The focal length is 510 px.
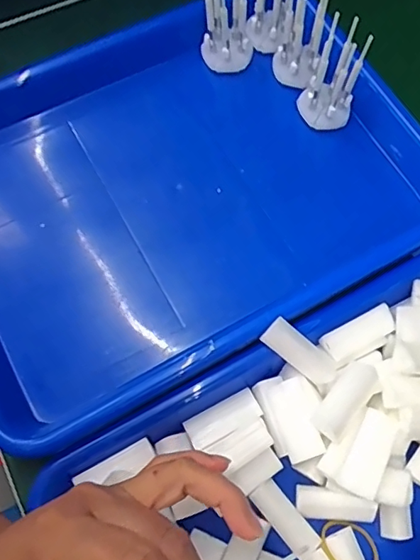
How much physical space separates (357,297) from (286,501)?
130 millimetres

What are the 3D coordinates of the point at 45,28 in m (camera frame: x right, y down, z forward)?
(-0.141, -0.219, 0.461)

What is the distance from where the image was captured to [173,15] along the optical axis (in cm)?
38.3

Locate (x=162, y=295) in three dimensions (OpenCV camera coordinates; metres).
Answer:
(-0.030, 0.010, 0.335)

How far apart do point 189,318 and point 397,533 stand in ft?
0.58

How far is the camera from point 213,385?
29.8cm

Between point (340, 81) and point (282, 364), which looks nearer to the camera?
point (282, 364)

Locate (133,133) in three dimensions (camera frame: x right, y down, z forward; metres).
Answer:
(-0.057, -0.111, 0.396)

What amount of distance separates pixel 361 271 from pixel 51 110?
0.25 metres

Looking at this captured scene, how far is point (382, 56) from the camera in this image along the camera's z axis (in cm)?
34.8

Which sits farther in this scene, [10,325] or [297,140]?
[297,140]

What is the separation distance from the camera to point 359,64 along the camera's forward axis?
0.33 meters

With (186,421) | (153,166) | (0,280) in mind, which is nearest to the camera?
(186,421)

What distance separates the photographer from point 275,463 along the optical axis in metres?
0.29

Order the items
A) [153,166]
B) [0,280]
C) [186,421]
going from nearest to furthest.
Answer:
[186,421]
[0,280]
[153,166]

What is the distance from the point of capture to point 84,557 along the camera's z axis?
7.16 inches

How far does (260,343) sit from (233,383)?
29mm

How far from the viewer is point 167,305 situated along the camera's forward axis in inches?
13.08

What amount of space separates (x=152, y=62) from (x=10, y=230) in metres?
0.17

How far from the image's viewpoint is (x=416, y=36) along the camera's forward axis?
349 millimetres

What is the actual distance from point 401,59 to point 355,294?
179 mm

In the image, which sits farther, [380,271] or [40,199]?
[40,199]

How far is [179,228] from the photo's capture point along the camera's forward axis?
0.36 metres
